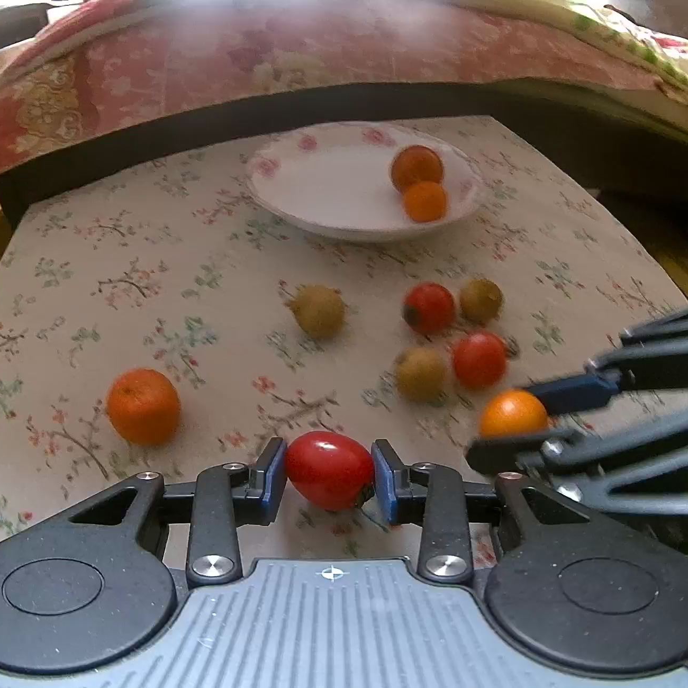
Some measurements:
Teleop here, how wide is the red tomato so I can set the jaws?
roughly 3.1 centimetres
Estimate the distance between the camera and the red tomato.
roughly 13.2 centimetres
